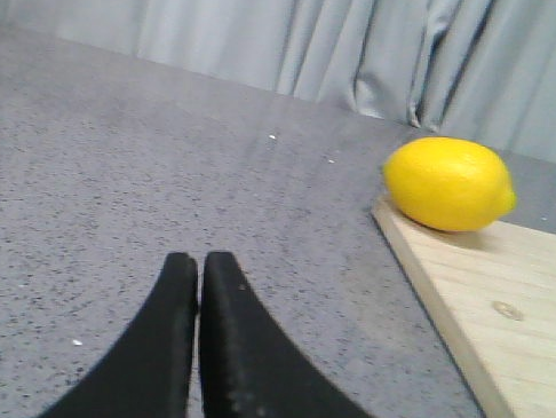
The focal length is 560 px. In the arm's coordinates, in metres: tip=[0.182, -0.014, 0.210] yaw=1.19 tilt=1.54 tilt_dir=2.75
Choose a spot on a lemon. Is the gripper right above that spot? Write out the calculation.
Lemon: at (450, 182)
Where the gripper would land: below the image
Offset right in the image: about 0.188 m
Offset up in the image: about 0.242 m
Image right, in the arm's axes = (cos(yaw), sin(yaw)) = (cos(1.19), sin(1.19)) = (0.372, 0.928)
Image up, in the arm's axes = (-sin(yaw), cos(yaw)) = (-0.928, 0.372)
Move = offset right * image right + offset up * image up = 0.188 * (0.372, 0.928) + 0.242 * (-0.928, 0.372) = (-0.155, 0.264) m
Goal = tip + move = (0.182, -0.014) + (-0.155, 0.264) = (0.027, 0.250) m
Length of the move = sqrt((-0.155)^2 + 0.264^2) = 0.306 m
Lined up (within 0.02 m)? 0.306 >= 0.02, so no
